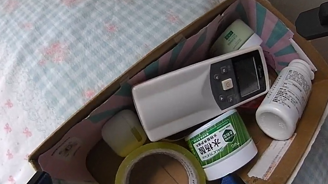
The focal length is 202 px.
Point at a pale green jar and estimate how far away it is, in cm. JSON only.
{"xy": [232, 33], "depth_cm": 20.6}
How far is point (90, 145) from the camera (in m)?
0.222
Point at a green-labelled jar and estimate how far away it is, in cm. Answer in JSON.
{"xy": [222, 145], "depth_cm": 18.3}
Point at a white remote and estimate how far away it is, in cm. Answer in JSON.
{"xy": [190, 96], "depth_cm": 18.6}
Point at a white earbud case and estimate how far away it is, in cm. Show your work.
Location: (121, 132)
Opposite edges: (112, 117), (135, 149)
Span in pixels = √((135 - 112)² + (149 - 117)²) = 39 px
Physical span ≈ 4.1 cm
Distance = focal length × physical span / span in pixels = 202 × 4.1 / 39 = 21.2 cm
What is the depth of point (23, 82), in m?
0.277
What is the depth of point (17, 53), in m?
0.290
